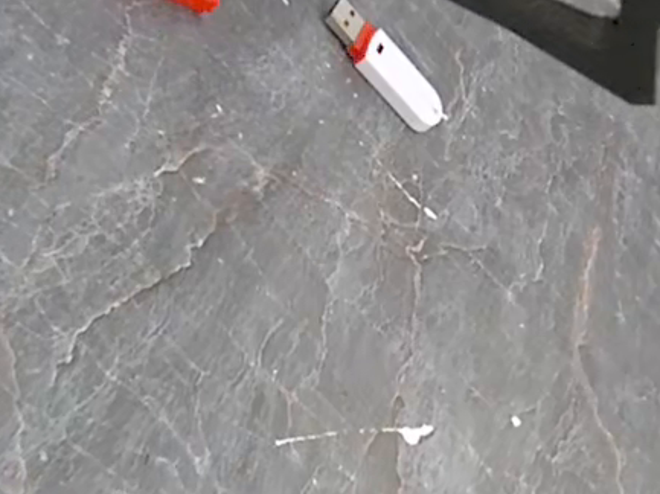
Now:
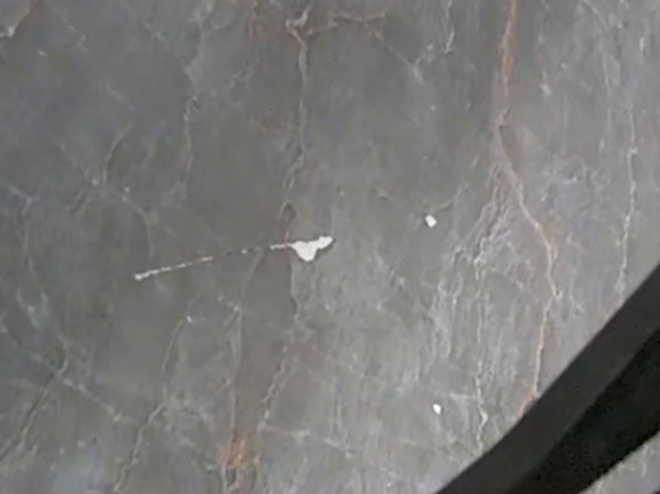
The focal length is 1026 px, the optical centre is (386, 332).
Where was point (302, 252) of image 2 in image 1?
[408, 436]
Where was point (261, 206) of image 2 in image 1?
[377, 395]
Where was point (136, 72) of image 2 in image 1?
[288, 280]
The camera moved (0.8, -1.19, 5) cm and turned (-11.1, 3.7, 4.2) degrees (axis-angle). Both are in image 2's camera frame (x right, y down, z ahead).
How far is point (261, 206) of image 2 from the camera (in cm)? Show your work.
Match in image 1: (377, 395)
Lens distortion: small, but non-square pixels can throw off triangulation
Depth by eye: about 27.1 cm
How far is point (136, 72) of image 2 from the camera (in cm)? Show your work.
Match in image 1: (288, 280)
Lens distortion: small, but non-square pixels can throw off triangulation
Depth by eye: about 25.1 cm
